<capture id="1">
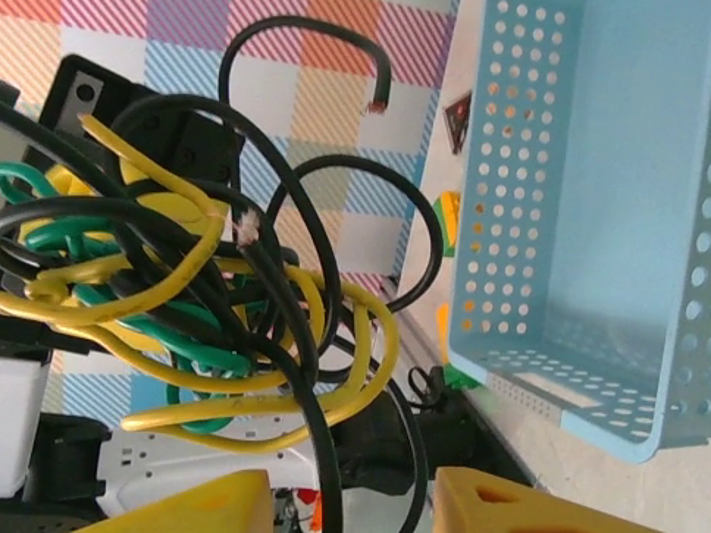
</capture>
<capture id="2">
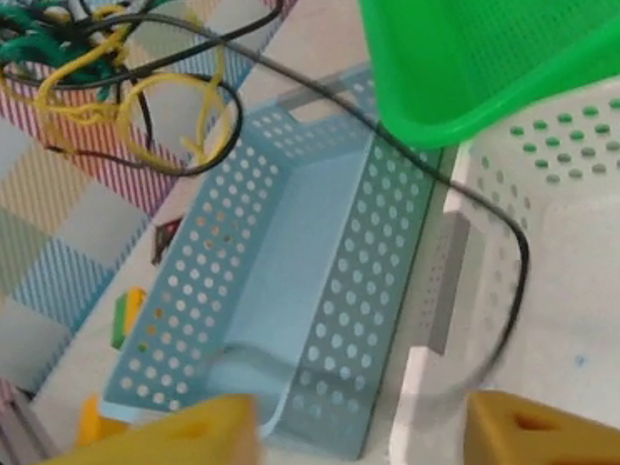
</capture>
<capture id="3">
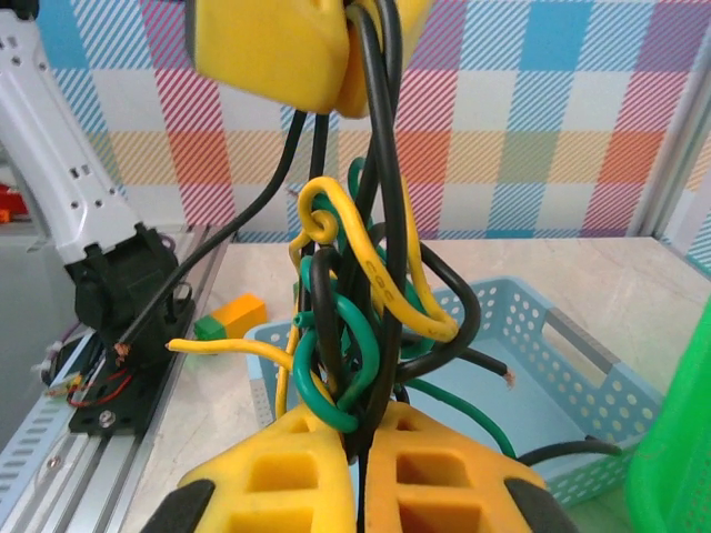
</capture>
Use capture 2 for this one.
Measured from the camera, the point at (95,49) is 26.4 cm away.
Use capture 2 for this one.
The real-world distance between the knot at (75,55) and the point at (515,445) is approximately 24.6 cm.
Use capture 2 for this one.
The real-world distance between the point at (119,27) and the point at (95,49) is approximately 1.6 cm.
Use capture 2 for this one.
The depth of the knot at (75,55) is 26.7 cm.
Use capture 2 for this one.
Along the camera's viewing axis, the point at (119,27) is 27.2 cm out.
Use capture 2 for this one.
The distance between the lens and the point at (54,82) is 27.0 cm.
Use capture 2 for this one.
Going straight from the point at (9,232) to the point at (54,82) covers 59.7 cm.
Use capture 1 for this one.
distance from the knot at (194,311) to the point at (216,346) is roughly 0.9 cm
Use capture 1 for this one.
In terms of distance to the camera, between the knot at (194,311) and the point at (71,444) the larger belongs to the point at (71,444).
